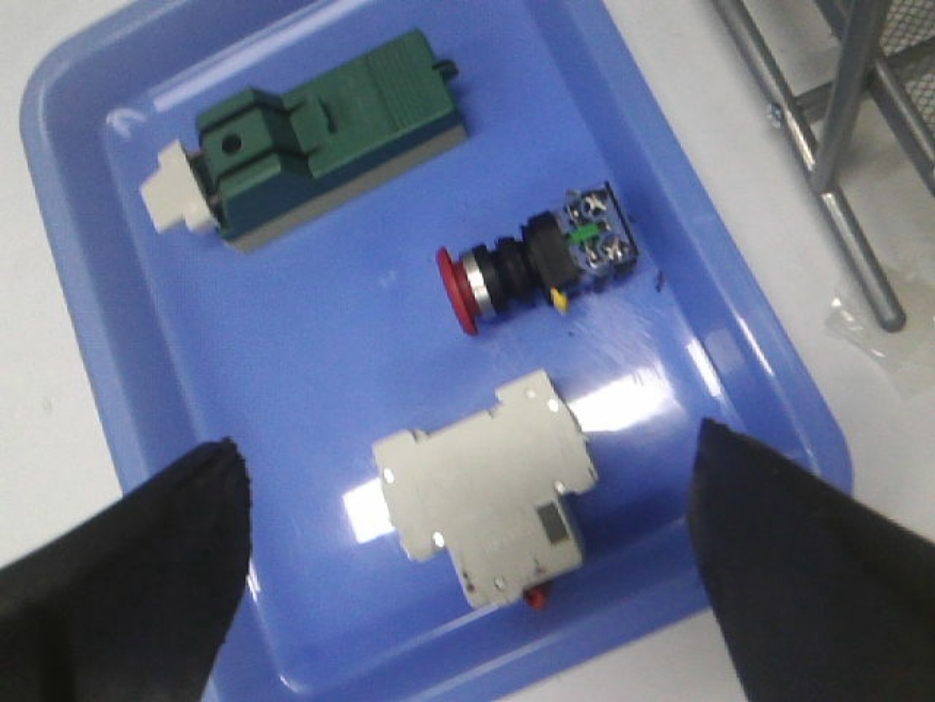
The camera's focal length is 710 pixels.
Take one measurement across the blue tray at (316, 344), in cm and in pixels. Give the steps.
Physical size: about 26.2 cm
Edges: (107, 435), (703, 192)
Size in the image = sqrt((703 - 107)^2 + (435 - 192)^2) = 644 px
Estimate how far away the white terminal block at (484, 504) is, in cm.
25.8
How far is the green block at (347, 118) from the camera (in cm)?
30.5
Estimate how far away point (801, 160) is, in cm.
28.2
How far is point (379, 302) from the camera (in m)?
0.321
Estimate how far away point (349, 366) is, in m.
0.318
